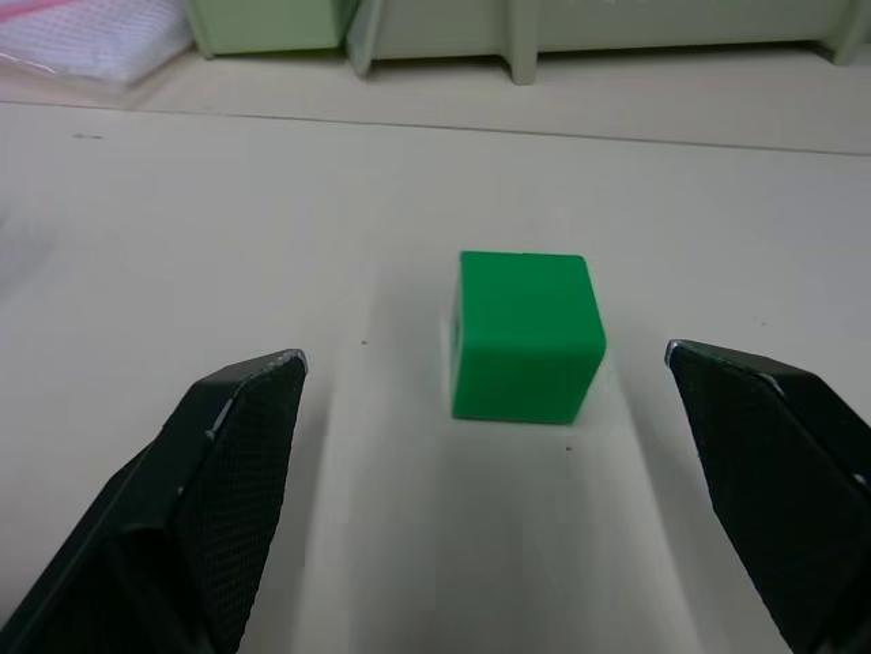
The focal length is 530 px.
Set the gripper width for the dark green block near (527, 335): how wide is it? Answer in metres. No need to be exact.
Roughly 0.03 m

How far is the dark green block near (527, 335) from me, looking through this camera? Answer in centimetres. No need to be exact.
Roughly 10 cm

